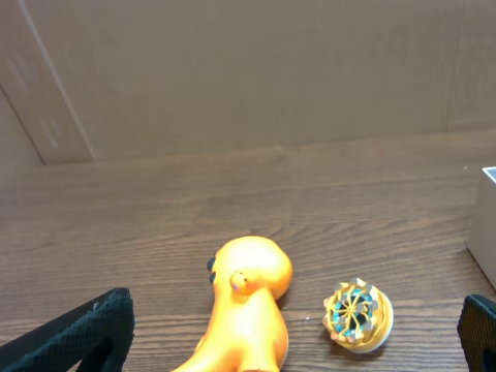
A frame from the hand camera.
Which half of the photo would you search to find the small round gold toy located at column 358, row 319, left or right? right
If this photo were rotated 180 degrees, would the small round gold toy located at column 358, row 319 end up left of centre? yes
